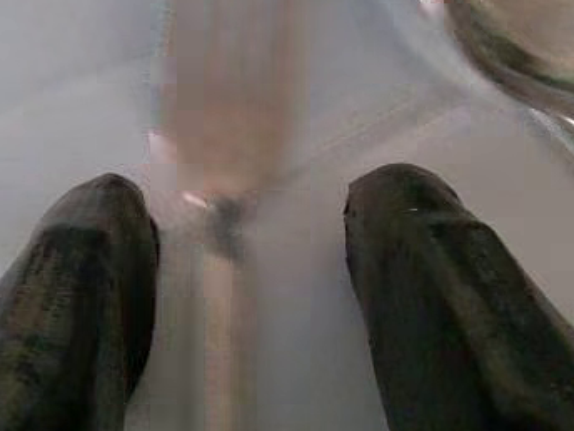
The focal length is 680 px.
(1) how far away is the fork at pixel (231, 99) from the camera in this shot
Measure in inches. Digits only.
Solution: 4.7
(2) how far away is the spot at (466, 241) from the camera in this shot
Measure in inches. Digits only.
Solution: 3.0
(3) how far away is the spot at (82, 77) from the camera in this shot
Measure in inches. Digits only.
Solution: 4.6
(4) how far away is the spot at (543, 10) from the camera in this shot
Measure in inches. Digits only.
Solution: 5.6
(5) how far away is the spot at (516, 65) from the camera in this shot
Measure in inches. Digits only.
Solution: 5.3
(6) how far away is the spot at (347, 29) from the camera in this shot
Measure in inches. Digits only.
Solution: 5.3
